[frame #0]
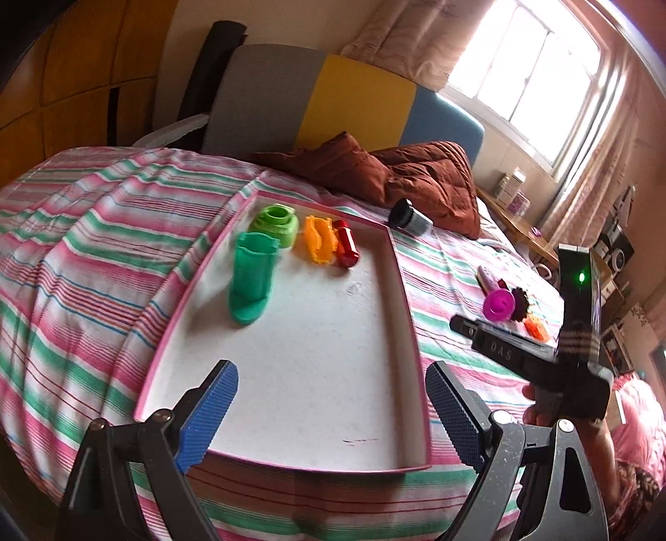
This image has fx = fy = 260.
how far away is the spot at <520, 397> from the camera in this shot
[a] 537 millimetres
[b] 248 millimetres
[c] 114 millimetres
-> [b] 248 millimetres
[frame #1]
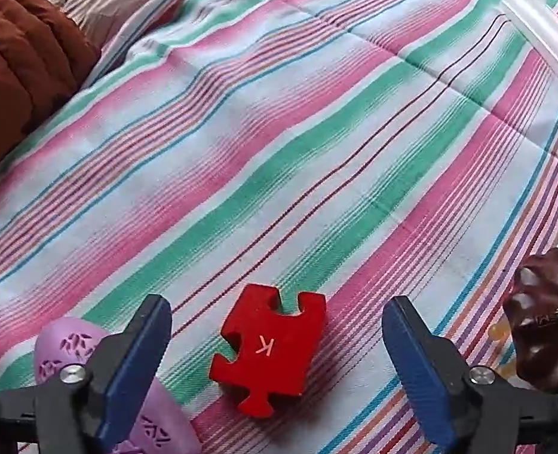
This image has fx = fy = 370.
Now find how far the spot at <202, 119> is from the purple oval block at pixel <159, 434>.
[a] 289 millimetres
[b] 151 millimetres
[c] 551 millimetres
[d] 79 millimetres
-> [b] 151 millimetres
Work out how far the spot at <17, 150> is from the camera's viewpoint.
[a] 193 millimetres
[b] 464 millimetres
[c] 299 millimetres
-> [a] 193 millimetres
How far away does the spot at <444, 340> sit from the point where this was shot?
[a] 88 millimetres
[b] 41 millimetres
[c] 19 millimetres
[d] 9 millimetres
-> [a] 88 millimetres
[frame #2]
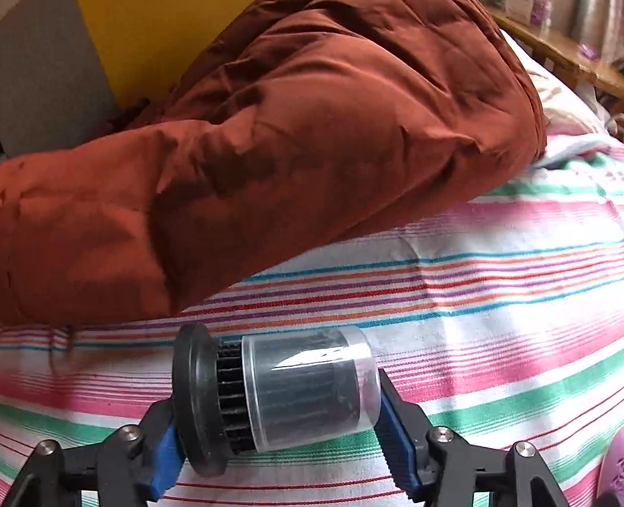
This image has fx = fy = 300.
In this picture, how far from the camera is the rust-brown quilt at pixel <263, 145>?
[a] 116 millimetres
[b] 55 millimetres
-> [a] 116 millimetres
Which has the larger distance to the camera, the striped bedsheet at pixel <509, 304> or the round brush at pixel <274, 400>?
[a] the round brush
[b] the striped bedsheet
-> [b] the striped bedsheet
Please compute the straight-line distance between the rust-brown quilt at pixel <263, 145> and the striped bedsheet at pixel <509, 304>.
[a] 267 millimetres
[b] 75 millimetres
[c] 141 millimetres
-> [c] 141 millimetres
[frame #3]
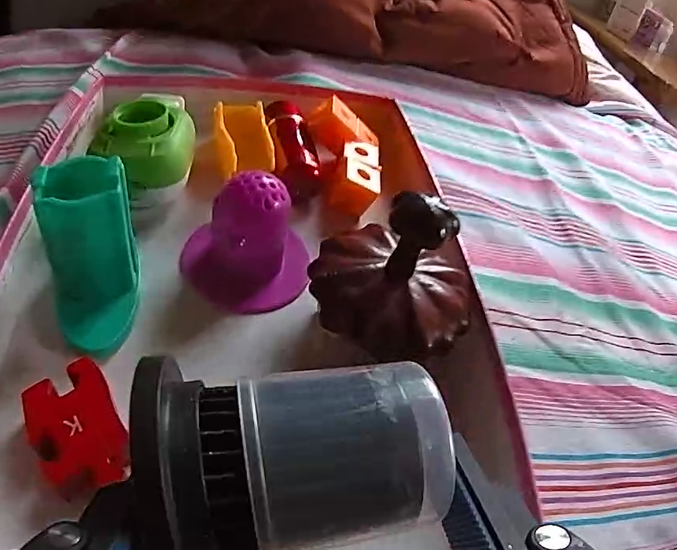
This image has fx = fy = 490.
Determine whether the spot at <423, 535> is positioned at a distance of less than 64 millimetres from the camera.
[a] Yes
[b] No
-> [b] No
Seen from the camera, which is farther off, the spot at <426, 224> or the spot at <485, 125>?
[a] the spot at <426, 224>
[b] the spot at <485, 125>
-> [b] the spot at <485, 125>
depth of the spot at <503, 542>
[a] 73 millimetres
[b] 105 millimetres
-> [a] 73 millimetres
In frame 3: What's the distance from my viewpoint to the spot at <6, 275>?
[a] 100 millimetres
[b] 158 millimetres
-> [b] 158 millimetres
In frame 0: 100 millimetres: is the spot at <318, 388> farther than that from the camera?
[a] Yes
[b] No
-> [a] Yes
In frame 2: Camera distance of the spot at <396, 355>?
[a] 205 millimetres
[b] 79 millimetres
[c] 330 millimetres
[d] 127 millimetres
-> [d] 127 millimetres
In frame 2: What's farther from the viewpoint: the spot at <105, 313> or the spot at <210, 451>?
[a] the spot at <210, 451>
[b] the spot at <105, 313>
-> [b] the spot at <105, 313>
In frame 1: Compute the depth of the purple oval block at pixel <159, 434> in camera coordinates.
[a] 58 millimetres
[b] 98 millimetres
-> [b] 98 millimetres
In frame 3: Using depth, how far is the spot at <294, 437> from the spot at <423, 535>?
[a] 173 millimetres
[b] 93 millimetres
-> [b] 93 millimetres
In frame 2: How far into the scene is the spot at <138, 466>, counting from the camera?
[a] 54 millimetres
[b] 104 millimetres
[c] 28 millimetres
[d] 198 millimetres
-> [a] 54 millimetres
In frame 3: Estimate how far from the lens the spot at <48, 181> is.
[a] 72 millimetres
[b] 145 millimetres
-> [b] 145 millimetres
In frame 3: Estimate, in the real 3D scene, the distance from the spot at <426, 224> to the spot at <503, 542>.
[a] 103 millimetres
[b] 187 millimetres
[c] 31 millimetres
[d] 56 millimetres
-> [a] 103 millimetres
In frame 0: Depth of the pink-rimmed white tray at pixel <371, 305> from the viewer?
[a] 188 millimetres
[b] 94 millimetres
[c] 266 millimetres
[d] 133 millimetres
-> [c] 266 millimetres
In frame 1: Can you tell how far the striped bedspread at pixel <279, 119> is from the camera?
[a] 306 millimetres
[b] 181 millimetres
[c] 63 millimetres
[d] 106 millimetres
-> [b] 181 millimetres
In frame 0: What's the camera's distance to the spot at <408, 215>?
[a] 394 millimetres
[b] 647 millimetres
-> [a] 394 millimetres
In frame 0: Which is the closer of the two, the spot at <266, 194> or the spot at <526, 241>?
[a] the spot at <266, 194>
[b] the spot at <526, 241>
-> [a] the spot at <266, 194>
